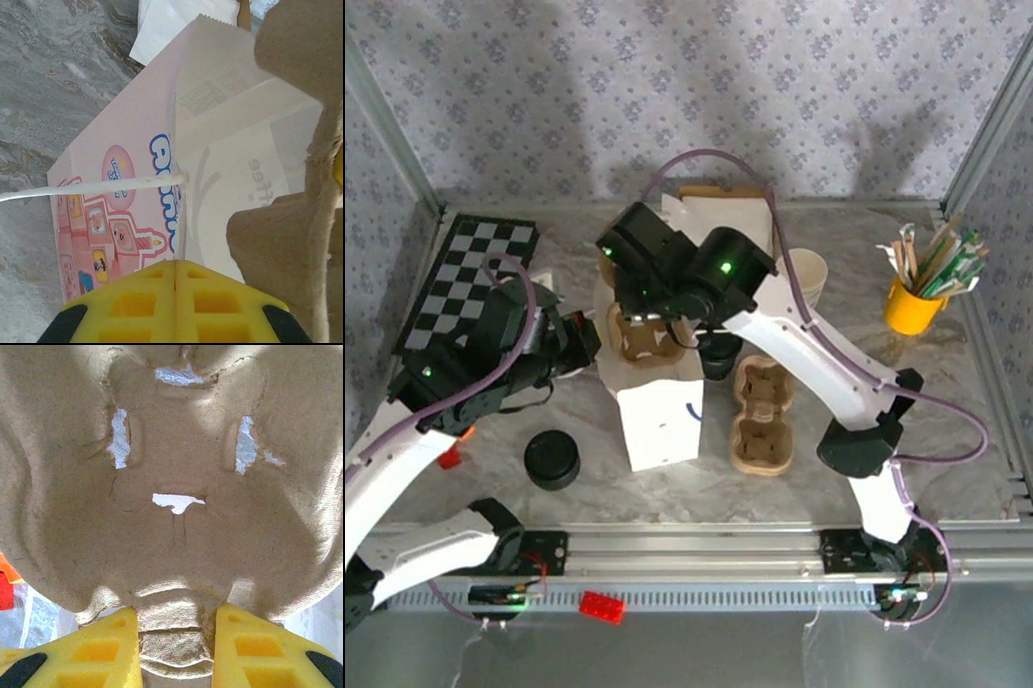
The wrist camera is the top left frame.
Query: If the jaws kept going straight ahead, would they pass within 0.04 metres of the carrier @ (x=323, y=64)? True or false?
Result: False
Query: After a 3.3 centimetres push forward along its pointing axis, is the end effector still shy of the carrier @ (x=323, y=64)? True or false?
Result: False
